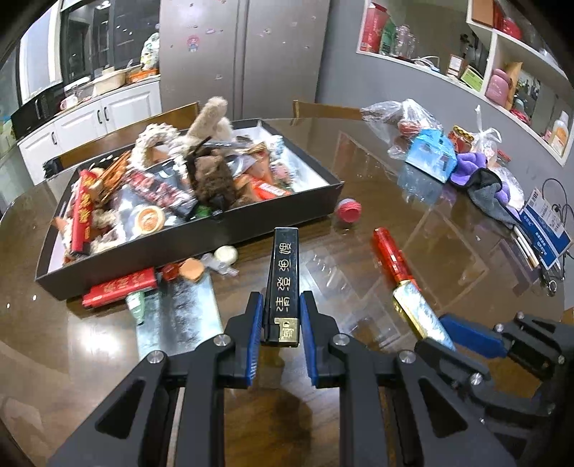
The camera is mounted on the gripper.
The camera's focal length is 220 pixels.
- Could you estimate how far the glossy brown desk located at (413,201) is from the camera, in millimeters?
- 286 mm.
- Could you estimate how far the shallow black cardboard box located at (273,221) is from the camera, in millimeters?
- 197 mm.
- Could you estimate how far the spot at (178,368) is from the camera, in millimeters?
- 66 mm.
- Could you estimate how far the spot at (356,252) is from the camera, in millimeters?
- 211 mm.
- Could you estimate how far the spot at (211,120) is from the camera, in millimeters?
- 225 mm.
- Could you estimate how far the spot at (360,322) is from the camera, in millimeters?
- 162 mm.
